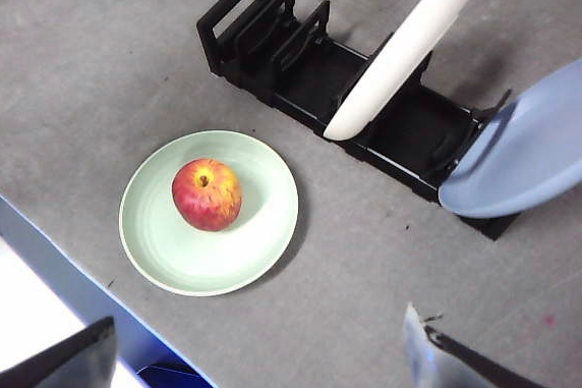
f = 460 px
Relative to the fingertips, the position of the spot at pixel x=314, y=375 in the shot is lower.
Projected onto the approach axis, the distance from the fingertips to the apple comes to 0.33 metres.
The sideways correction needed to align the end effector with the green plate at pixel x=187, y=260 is 0.08 metres to the left.
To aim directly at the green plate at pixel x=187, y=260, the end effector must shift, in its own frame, down.
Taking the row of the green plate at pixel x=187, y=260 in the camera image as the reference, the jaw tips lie below it.
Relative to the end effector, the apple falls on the left.
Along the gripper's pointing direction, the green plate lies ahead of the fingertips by 0.35 metres.
